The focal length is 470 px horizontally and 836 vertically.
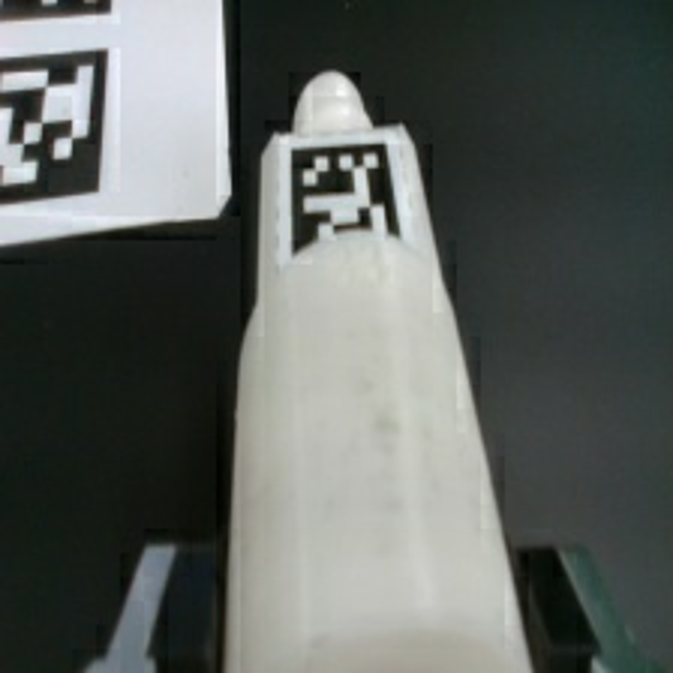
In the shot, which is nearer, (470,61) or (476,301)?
(476,301)

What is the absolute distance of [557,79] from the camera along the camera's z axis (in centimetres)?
21.9

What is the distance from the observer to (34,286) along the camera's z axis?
16.3 centimetres

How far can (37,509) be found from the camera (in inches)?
5.52

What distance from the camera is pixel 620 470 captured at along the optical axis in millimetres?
159

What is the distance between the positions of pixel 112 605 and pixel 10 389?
55 millimetres

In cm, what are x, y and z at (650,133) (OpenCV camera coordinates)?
(13.9, -5.0, 21.4)

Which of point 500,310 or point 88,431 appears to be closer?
point 88,431

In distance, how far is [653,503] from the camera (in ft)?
0.512

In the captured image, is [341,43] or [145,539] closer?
[145,539]

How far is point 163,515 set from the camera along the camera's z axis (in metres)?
0.142

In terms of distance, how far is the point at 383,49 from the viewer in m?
0.216

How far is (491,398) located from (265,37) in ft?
0.429

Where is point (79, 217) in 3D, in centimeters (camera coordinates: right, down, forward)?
(-9.4, -2.3, 17.1)

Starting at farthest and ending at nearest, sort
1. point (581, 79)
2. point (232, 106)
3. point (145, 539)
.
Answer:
1. point (581, 79)
2. point (232, 106)
3. point (145, 539)

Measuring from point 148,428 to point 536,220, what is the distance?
150 mm

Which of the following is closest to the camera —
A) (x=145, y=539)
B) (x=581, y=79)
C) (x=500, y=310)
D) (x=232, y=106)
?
(x=145, y=539)

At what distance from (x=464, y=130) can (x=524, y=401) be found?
74 millimetres

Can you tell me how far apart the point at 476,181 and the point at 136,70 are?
0.141 m

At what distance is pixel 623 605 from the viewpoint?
0.473ft

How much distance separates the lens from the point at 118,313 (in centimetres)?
16.2

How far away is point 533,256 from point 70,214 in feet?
0.564

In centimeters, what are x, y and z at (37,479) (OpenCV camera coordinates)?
(-9.1, 2.5, 14.3)
